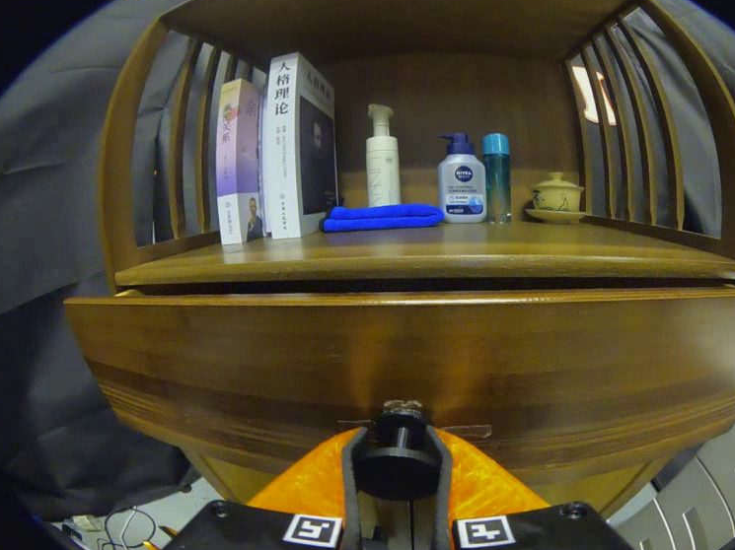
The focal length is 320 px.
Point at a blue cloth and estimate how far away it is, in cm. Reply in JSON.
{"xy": [400, 215], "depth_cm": 35.7}
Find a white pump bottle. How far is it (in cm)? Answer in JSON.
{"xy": [382, 143], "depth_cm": 37.2}
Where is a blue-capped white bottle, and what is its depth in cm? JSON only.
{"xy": [461, 171], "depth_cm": 37.3}
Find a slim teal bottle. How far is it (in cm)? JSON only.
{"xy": [496, 156], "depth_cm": 37.0}
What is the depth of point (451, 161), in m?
0.37
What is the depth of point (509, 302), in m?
0.13
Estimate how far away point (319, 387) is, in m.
0.15
